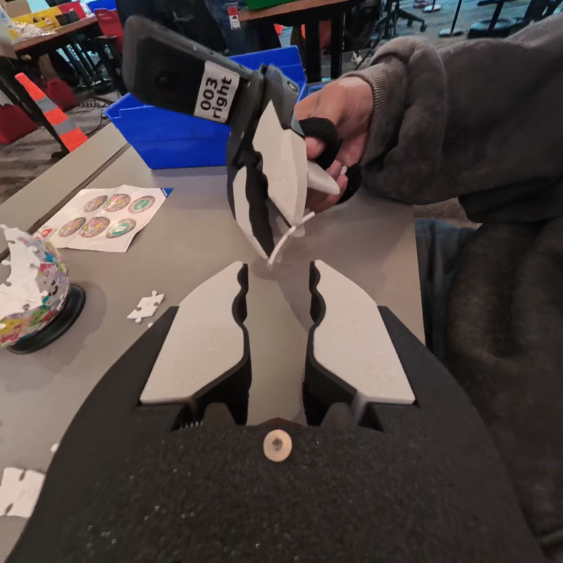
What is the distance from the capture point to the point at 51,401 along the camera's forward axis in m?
0.219

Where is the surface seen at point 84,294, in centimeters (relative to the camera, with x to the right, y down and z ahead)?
(-24.0, 1.6, 28.8)

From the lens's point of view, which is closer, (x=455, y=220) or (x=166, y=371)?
(x=166, y=371)

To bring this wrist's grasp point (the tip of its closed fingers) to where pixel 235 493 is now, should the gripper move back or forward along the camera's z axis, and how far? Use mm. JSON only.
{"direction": "back", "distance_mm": 100}

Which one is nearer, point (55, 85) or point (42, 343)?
point (42, 343)

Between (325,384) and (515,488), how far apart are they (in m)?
0.212

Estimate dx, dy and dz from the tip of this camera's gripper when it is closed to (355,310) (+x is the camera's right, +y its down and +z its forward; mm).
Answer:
(30, 21, -52)

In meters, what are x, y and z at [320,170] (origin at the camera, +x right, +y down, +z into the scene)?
(0.027, -0.078, 0.166)

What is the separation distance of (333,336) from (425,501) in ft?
0.144

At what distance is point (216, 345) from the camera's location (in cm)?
7.6

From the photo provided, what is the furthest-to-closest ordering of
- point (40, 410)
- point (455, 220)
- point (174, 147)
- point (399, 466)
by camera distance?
point (455, 220) > point (174, 147) > point (40, 410) > point (399, 466)

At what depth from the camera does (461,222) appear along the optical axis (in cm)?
101.6

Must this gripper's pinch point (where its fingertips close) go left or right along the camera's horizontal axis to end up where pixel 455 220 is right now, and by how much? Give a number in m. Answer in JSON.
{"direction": "right", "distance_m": 0.758}

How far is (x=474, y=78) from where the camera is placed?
0.660ft

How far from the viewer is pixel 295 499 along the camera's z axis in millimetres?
42

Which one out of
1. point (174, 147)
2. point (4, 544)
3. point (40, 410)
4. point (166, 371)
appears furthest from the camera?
point (174, 147)

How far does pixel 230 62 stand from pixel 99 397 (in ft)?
0.787

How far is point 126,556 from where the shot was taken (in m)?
0.036

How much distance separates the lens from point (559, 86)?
19.3cm

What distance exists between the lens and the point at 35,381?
0.767ft

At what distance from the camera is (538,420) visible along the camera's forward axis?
163 millimetres

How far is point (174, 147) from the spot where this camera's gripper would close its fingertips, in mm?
386

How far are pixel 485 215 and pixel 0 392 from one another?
56.1 cm

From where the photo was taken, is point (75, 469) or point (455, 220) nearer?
point (75, 469)

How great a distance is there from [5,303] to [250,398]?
314 millimetres

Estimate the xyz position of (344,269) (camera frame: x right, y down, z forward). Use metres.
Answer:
(0.066, -0.012, 0.250)

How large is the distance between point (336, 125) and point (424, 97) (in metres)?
0.089
